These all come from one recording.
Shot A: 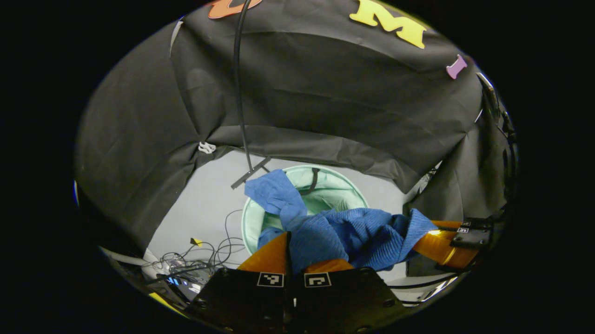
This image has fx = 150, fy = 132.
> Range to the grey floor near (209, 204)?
72.9 cm
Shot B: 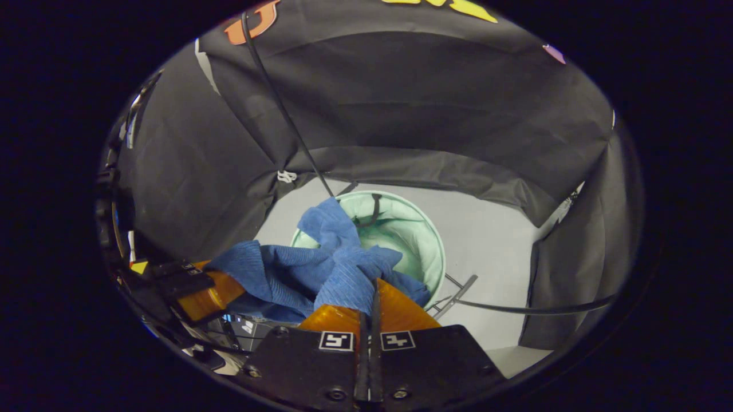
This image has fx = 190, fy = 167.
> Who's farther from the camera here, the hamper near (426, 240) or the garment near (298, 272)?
the hamper
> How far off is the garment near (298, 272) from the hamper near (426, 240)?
31.0 cm
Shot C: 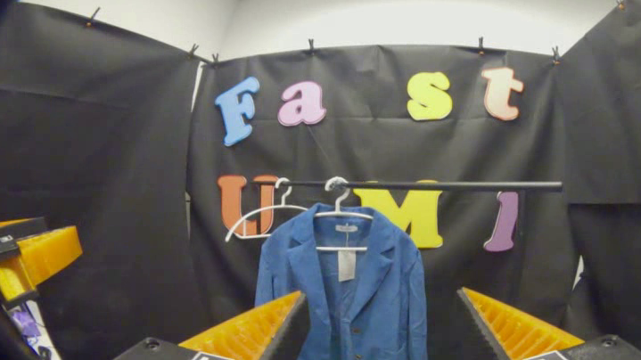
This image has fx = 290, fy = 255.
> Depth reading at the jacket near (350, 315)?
67.4 cm
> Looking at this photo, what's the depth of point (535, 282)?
86.8 cm
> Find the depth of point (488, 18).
132.3 cm
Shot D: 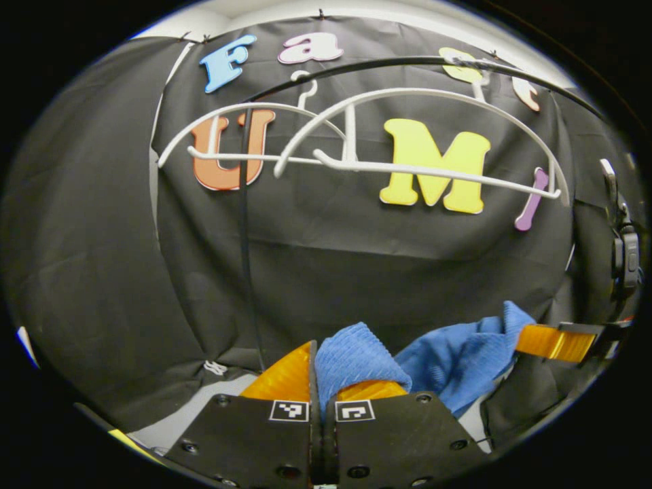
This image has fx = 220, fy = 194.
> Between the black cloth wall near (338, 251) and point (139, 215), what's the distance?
66.4 cm
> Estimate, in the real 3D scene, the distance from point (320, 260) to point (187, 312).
65.7 cm
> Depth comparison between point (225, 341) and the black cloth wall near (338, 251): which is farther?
point (225, 341)
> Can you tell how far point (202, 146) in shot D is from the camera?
52.3 cm
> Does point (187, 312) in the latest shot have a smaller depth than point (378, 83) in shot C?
yes
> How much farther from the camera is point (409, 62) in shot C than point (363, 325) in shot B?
104.7 cm
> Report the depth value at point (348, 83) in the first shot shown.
46.8 cm
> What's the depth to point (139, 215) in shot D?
50.5 cm
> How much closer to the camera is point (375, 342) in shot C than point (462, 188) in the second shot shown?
29.3 cm
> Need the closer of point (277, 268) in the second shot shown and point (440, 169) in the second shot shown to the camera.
point (277, 268) in the second shot shown
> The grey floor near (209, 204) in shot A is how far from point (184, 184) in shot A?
24.3 cm
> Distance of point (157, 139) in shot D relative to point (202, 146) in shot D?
21.0 cm
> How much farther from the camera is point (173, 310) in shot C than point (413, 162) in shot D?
56.8 cm
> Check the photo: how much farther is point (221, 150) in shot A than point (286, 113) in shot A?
18.3 cm
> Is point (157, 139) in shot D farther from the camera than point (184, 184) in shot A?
no
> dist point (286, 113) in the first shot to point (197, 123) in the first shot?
52.2 cm
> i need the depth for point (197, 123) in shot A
66.6 cm
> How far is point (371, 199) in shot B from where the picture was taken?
48.4 cm
